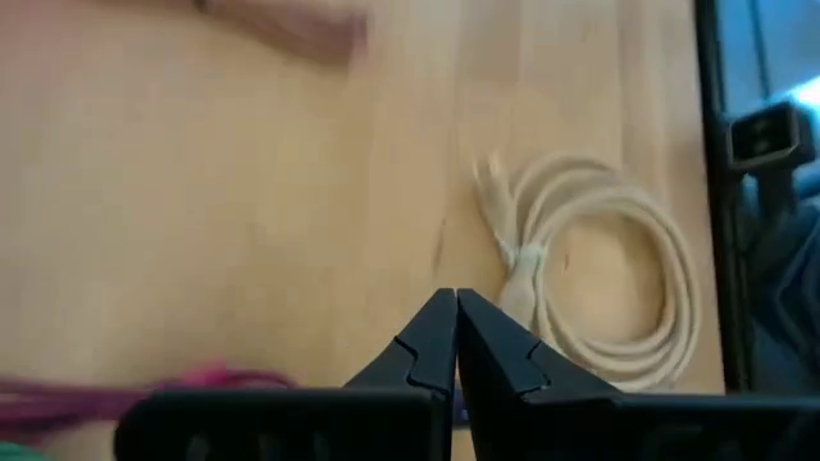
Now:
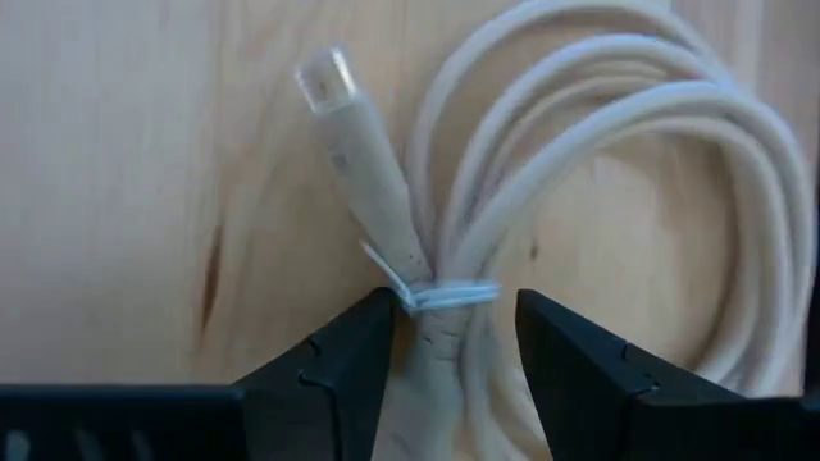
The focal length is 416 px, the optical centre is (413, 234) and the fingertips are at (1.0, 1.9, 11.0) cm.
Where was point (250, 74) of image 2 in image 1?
[456, 162]
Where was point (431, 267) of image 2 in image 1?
[520, 242]
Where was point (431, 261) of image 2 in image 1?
[520, 241]
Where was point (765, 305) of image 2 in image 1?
[677, 308]
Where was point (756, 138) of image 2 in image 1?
[656, 220]
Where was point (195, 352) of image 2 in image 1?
[431, 275]
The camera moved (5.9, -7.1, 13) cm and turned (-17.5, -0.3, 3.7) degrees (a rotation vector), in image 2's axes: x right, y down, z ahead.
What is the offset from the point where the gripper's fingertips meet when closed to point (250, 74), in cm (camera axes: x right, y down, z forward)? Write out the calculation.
Same point in image 1: (456, 162)
Lens distortion: small
With the camera's turn undone = (456, 162) rotated by (17.5, 0.3, -3.7) degrees = (453, 16)
Parallax in x = 453 − 250 = 203 px
Pixels from centre = 453 − 413 = 40 px
Depth = (focal length × move right − pixels from centre × move ahead) / parallax = (416 × 5.9 − 40 × 13) / 203 = (2454.4 − 520) / 203 = 1934.4 / 203 = 9.5 cm
Right of the camera = (x − centre x) × depth / focal length = (250 − 413) × 9.5 / 416 = -3.7 cm
Down from the camera = (y − centre y) × depth / focal length = (74 − 234) × 9.5 / 416 = -3.7 cm
Offset = (right, down, depth) − fingertips = (-3.7, -3.7, 9.5) − (1.0, 1.9, 11.0) = (-4.7, -5.6, -1.5) cm
Between the fingers? no
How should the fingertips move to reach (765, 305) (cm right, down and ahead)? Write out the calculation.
Same point in image 1: (677, 308)
Lens distortion: small
With the camera's turn undone = (677, 308) rotated by (17.5, 0.3, -3.7) degrees = (680, 163)
Parallax in y = 163 − 305 = -142 px
Pixels from centre = 163 − 234 = -71 px
Depth = (focal length × move down − pixels from centre × move ahead) / parallax = (416 × (-7.1) − (-71) × 13) / (-142) = (-2953.6 − (-923)) / (-142) = -2030.6 / (-142) = 14.3 cm
Right of the camera ≈ 12.3 cm
Down from the camera ≈ 2.5 cm
Offset = (right, down, depth) − fingertips = (12.3, 2.5, 14.3) − (1.0, 1.9, 11.0) = (11.3, 0.6, 3.3) cm
Between the fingers? no
